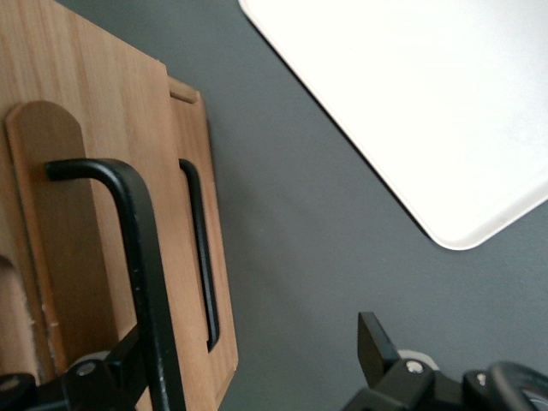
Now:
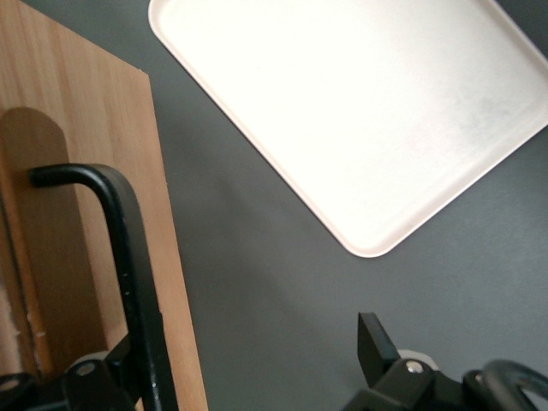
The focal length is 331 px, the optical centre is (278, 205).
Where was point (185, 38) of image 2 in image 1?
[273, 15]
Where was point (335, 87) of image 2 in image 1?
[431, 71]
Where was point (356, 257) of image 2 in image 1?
[441, 249]
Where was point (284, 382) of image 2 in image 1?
[354, 373]
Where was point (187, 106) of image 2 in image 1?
[271, 87]
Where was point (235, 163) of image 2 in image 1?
[319, 147]
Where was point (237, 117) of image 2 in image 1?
[324, 100]
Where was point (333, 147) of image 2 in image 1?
[425, 134]
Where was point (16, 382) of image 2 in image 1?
on the gripper
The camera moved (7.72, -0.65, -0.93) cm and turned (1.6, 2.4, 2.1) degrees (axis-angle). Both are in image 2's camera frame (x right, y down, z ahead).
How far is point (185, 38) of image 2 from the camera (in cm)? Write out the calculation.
Match in image 1: (273, 15)
Lens distortion: small
With the camera's turn undone = (273, 15) rotated by (-1.6, -2.4, -2.1) degrees = (253, 27)
Shift in x = 253 − 185 = 68 px
Pixels from centre = 253 − 278 = -25 px
Depth = (focal length × move right − pixels from centre × move ahead) ÷ shift = (331 × 7.72 − (-25) × (-0.93)) ÷ 68 = (2555.32 − 23.25) ÷ 68 = 2532.07 ÷ 68 = 37.2 cm
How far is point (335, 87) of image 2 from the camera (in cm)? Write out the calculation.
Match in image 1: (431, 71)
Lens distortion: small
With the camera's turn undone = (431, 71) rotated by (-1.6, -2.4, -2.1) degrees = (408, 79)
Shift in x = 408 − 335 = 73 px
Pixels from centre = 408 − 278 = 130 px
Depth = (focal length × move right − pixels from centre × move ahead) ÷ shift = (331 × 7.72 − 130 × (-0.93)) ÷ 73 = (2555.32 − (-120.9)) ÷ 73 = 2676.22 ÷ 73 = 36.7 cm
